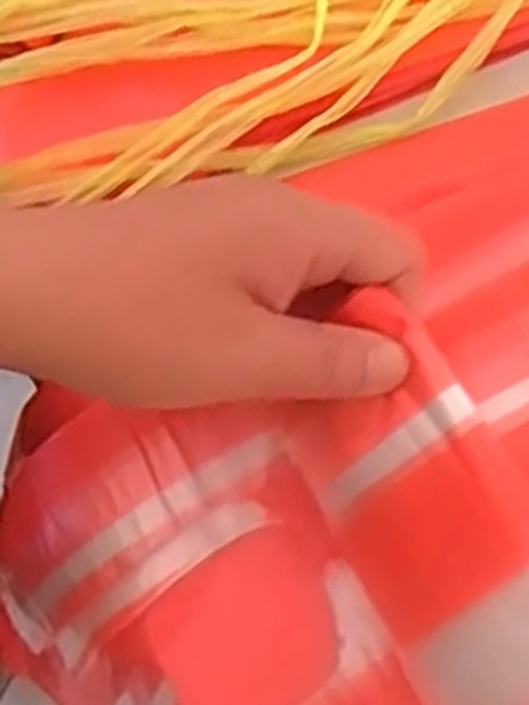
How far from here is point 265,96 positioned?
1.442 feet

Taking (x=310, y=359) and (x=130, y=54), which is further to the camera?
(x=130, y=54)

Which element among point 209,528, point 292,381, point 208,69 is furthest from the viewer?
point 208,69

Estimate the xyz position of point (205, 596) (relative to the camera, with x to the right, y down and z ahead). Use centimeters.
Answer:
(-2.0, 8.4, 38.1)

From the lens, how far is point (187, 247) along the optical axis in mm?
284

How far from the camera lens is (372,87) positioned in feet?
1.484

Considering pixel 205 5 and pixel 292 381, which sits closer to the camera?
pixel 292 381

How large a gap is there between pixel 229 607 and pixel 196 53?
0.759ft

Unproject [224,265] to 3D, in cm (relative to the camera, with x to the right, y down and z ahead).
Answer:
(-1.1, -2.5, 28.8)

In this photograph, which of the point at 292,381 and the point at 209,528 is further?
the point at 209,528

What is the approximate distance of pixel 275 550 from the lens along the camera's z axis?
0.382 metres

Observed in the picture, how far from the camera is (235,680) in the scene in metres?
0.377

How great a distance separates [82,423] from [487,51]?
24.0 cm

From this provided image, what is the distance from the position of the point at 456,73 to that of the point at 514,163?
0.058 m

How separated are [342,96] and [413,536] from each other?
0.679 feet

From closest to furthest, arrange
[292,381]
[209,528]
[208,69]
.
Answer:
[292,381]
[209,528]
[208,69]

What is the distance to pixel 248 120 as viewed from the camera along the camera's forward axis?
0.440 meters

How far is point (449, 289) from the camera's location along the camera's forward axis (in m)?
0.389

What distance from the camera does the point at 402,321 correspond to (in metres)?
0.316

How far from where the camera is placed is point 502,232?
400mm

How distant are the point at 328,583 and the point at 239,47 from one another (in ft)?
0.753

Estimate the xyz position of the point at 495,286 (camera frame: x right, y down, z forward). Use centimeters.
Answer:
(8.7, -2.5, 38.6)

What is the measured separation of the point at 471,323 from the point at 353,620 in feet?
0.369
